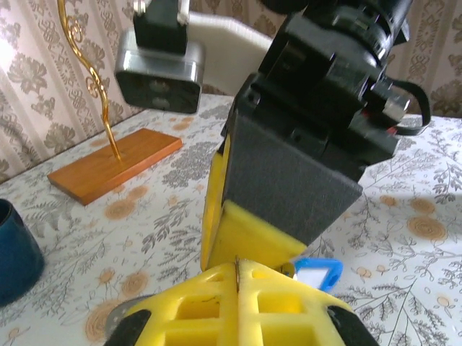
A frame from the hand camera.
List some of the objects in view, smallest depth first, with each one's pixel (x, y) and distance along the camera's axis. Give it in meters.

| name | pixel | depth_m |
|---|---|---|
| blue mug | [22, 260] | 0.293 |
| wooden stand with gold hook | [89, 177] | 0.461 |

